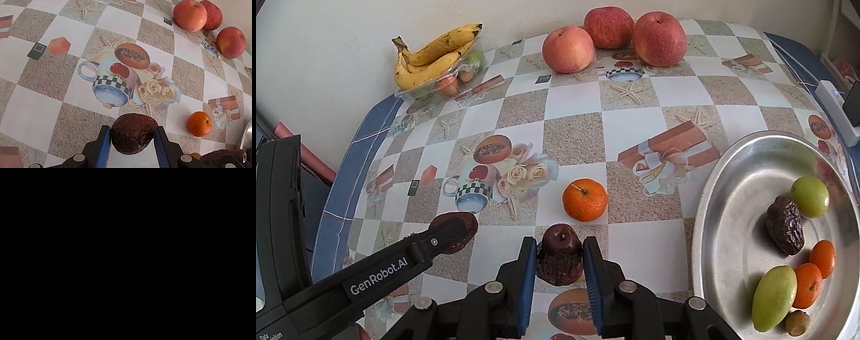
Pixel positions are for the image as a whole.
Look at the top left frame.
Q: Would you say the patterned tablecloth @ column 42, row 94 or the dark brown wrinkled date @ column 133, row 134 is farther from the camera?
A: The patterned tablecloth.
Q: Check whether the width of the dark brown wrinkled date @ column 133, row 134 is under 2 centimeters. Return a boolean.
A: False
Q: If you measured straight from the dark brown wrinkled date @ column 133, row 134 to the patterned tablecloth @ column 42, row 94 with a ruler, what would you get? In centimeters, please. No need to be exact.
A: Around 12 centimeters.
